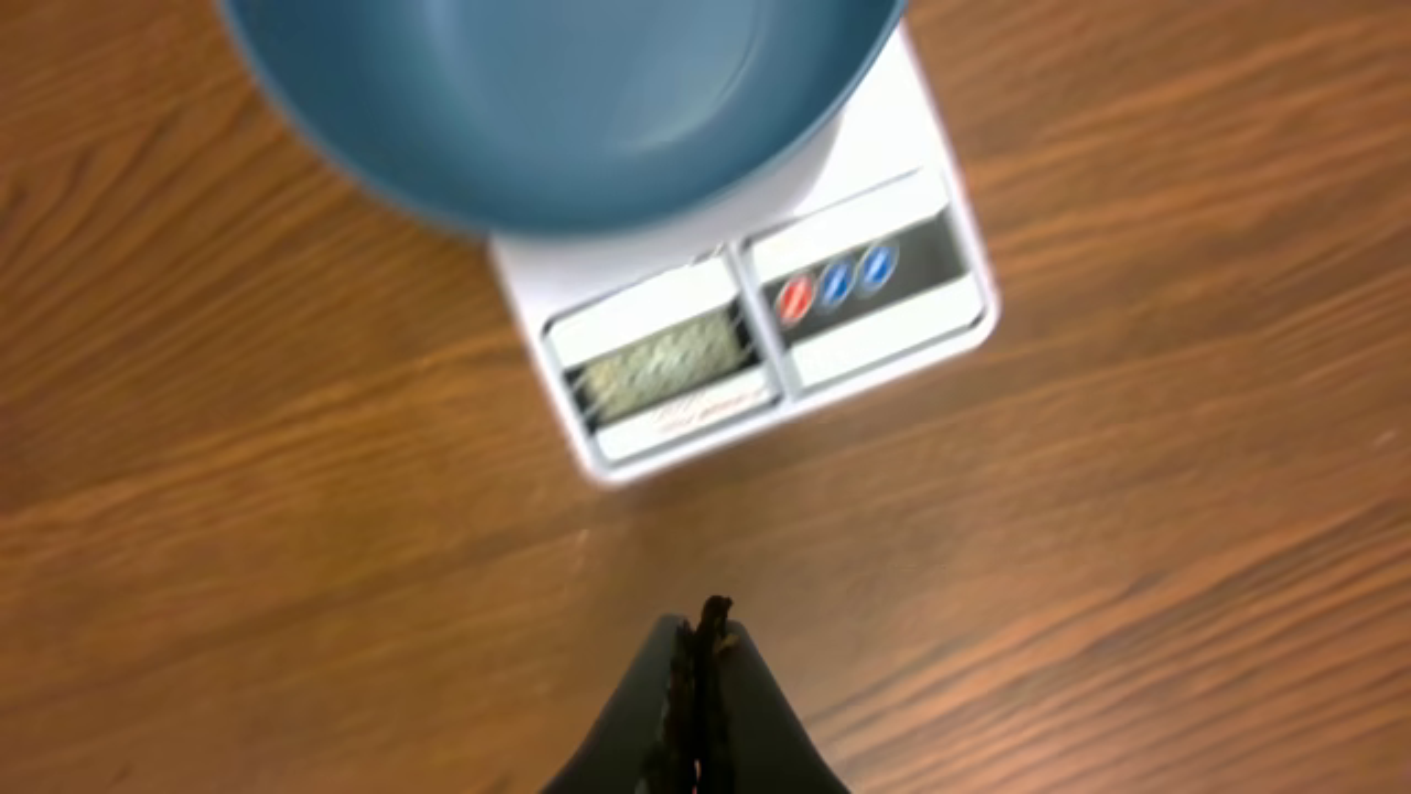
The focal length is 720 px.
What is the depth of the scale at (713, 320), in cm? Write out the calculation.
Real size ≈ 15.3 cm
Opposite edges: (531, 350), (958, 179)
Size in the image = √((958 − 531)² + (350 − 179)²) = 460 px
Depth = focal length × real size ÷ size in the image = 720 × 15.3 ÷ 460 = 23.9 cm
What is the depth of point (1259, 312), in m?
0.25
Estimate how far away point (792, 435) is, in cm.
26.2
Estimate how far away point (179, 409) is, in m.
0.28
